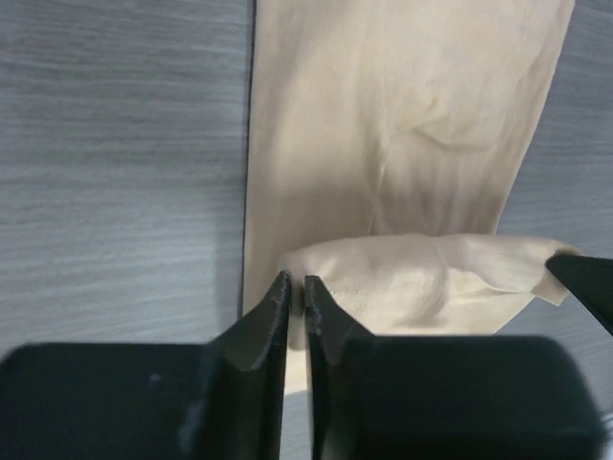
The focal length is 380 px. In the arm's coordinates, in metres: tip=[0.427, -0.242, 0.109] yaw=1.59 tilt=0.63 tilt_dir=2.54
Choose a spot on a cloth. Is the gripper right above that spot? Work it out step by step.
Cloth: at (397, 109)
Going straight down, the gripper lands at: (292, 270)
Gap right in the picture ~ 0.093 m
Gap up in the picture ~ 0.057 m
Picture right, in the arm's axes = (cos(yaw), sin(yaw)) = (cos(1.59), sin(1.59)) = (-0.019, 1.000)
Picture up, in the arm's axes = (-sin(yaw), cos(yaw)) = (-1.000, -0.019)
Move = gap right * picture right + gap up * picture up = 0.093 * (-0.019, 1.000) + 0.057 * (-1.000, -0.019) = (-0.059, 0.092) m
Goal = tip + move = (0.427, -0.242) + (-0.059, 0.092) = (0.368, -0.150) m
Length of the move = sqrt((-0.059)**2 + 0.092**2) = 0.109 m
Lined up (within 0.02 m)? 0.109 >= 0.02, so no
